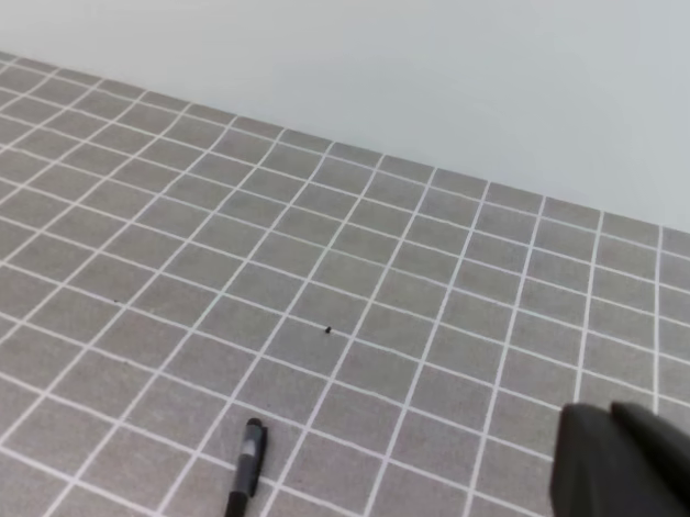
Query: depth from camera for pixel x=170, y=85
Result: Maybe 69.7 centimeters.
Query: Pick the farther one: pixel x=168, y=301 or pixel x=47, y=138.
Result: Pixel x=47, y=138, by depth.
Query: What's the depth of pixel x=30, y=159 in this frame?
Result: Close to 61.0 centimeters.
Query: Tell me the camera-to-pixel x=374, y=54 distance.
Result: Maybe 59.9 centimeters.
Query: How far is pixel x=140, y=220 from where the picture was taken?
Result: It's 56.9 centimeters away.
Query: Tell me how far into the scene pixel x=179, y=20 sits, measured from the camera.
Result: Depth: 64.6 centimeters.
